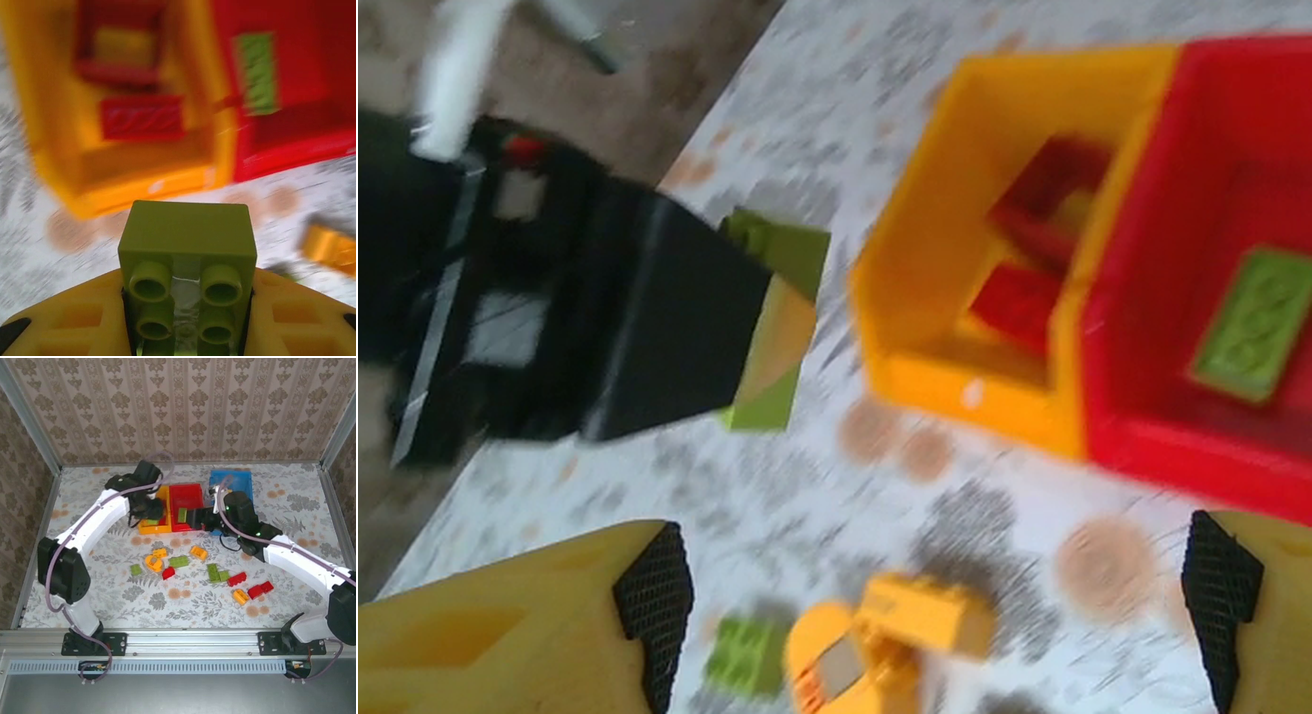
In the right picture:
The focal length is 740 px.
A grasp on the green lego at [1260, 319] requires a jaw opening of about 33 millimetres.
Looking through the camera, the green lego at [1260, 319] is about 303 millimetres away.
